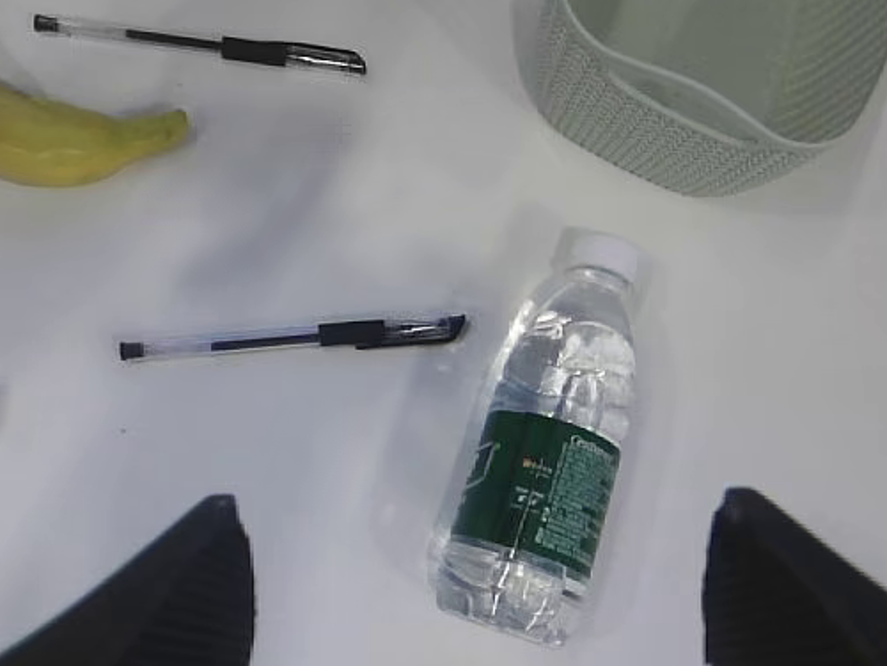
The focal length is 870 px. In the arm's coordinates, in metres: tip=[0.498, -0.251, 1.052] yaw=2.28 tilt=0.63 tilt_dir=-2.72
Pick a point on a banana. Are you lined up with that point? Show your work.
Banana: pixel (22, 137)
Going straight down, the gripper lands at: (337, 495)
Error right in the picture: about -0.131 m
Error up in the picture: about 0.147 m
Picture right, in the arm's axes = (cos(yaw), sin(yaw)) = (cos(2.28), sin(2.28)) = (-0.651, 0.759)
Picture up, in the arm's axes = (-sin(yaw), cos(yaw)) = (-0.759, -0.651)
Move = error right * picture right + error up * picture up = -0.131 * (-0.651, 0.759) + 0.147 * (-0.759, -0.651) = (-0.026, -0.195) m
Goal = tip + move = (0.498, -0.251) + (-0.026, -0.195) = (0.472, -0.446) m
Length of the move = sqrt((-0.026)^2 + (-0.195)^2) = 0.197 m
Lined up (within 0.02 m)? 0.197 >= 0.02, so no
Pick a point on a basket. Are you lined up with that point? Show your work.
Basket: pixel (706, 64)
Going straight down, the gripper lands at: (337, 495)
Error right in the picture: about 0.199 m
Error up in the picture: about 0.231 m
Picture right, in the arm's axes = (cos(yaw), sin(yaw)) = (cos(2.28), sin(2.28)) = (-0.651, 0.759)
Picture up, in the arm's axes = (-sin(yaw), cos(yaw)) = (-0.759, -0.651)
Move = error right * picture right + error up * picture up = 0.199 * (-0.651, 0.759) + 0.231 * (-0.759, -0.651) = (-0.305, 0.001) m
Goal = tip + move = (0.498, -0.251) + (-0.305, 0.001) = (0.193, -0.250) m
Length of the move = sqrt((-0.305)^2 + 0.001^2) = 0.305 m
Lined up (within 0.02 m)? 0.305 >= 0.02, so no
